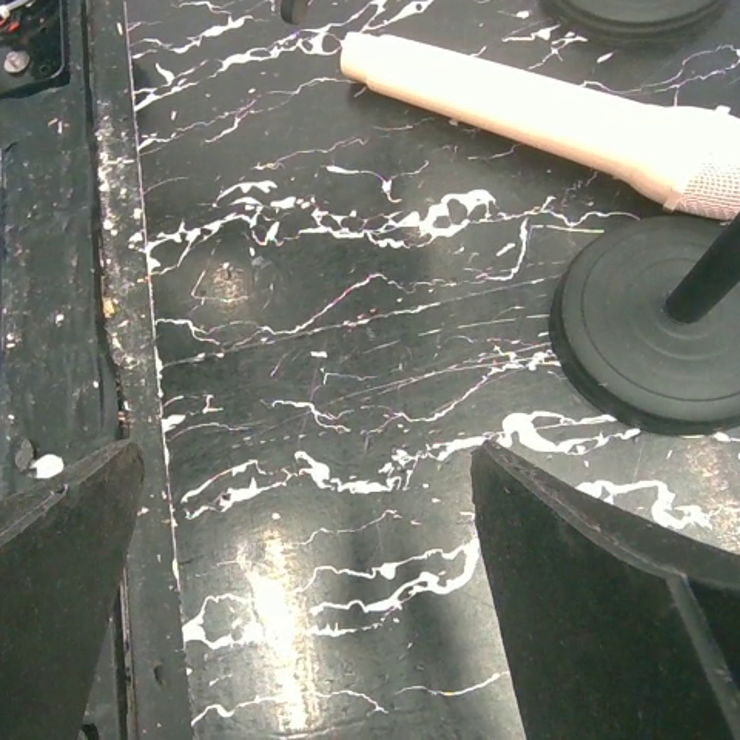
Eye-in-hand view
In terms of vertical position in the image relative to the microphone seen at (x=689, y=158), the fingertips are further down.
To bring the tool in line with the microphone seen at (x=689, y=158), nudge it right.
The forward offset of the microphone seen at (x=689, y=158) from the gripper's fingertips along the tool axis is 7 inches.
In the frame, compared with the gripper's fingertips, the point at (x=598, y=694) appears lower.
